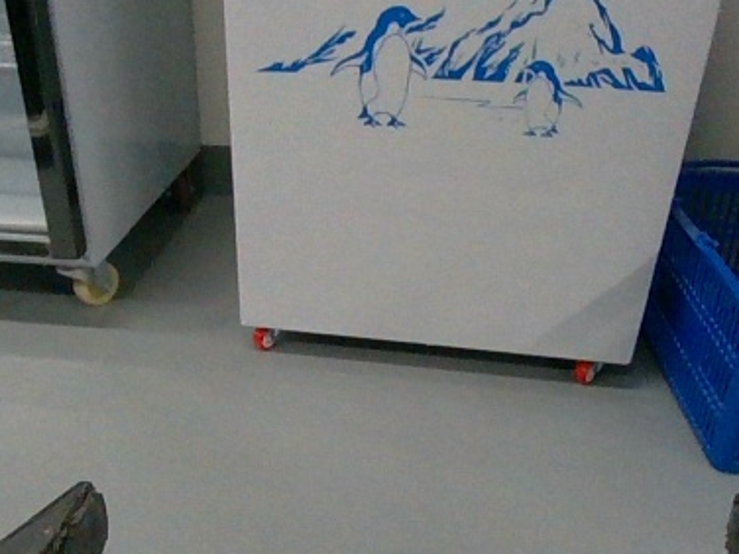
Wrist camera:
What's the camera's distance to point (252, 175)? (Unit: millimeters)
941

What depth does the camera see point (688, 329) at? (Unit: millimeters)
951

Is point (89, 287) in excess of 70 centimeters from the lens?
Yes

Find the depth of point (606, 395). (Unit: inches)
38.5

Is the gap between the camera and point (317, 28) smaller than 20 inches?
No

